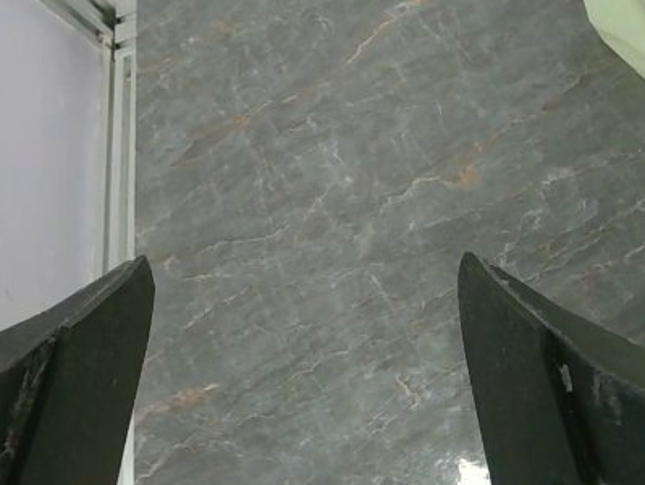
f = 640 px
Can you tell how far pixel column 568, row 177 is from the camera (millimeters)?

396 millimeters

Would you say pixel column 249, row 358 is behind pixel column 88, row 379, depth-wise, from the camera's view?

yes

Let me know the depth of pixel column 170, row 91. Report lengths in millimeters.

528 millimeters

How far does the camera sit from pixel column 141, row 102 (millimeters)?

535 millimeters

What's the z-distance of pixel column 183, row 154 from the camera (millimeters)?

506 millimeters

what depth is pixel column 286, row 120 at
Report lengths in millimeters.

480 millimeters

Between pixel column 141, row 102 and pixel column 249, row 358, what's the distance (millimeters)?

244 millimeters

